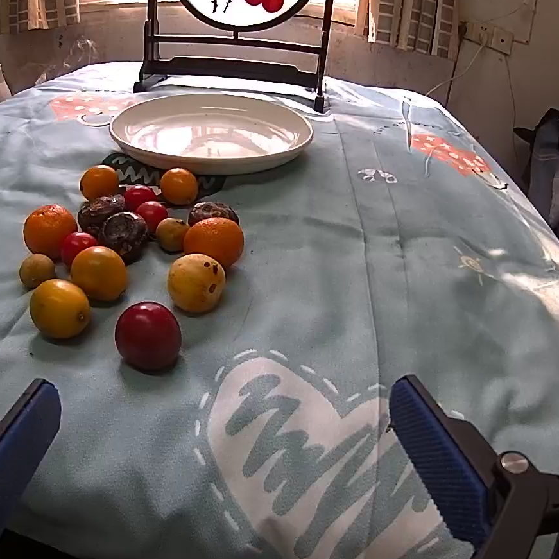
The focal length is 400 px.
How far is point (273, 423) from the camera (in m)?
0.182
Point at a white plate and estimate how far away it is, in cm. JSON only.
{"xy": [198, 131], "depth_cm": 50.9}
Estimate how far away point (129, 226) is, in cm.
29.8
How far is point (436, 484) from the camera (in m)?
0.077
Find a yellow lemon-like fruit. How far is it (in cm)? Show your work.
Location: (194, 279)
Endpoints: (196, 253), (196, 312)
Apparent span = 312 - 253 = 59 px
Real span ≈ 3.8 cm
Distance = focal length × real span / apparent span = 400 × 3.8 / 59 = 25.8 cm
